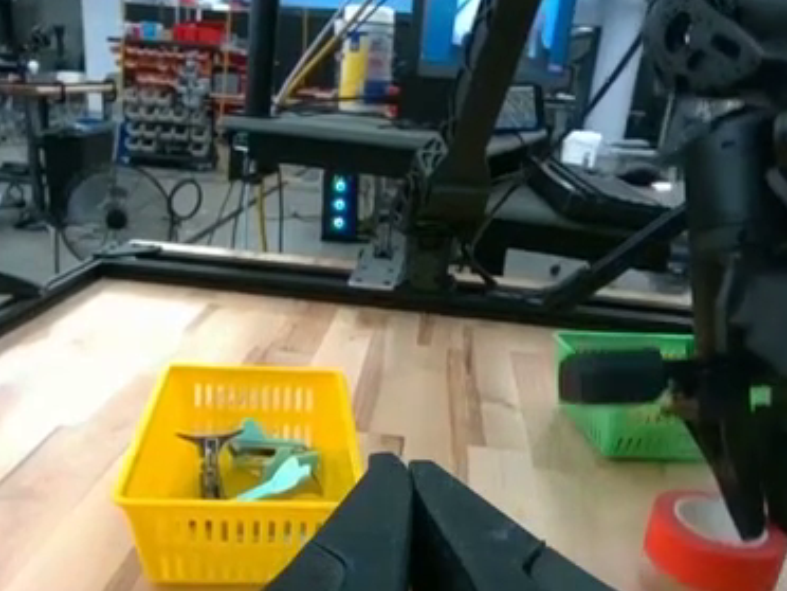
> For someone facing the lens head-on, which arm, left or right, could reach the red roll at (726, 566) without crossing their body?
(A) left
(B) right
(A)
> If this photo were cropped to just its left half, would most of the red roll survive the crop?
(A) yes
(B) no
(B)
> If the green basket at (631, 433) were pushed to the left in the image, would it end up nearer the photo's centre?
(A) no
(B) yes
(B)
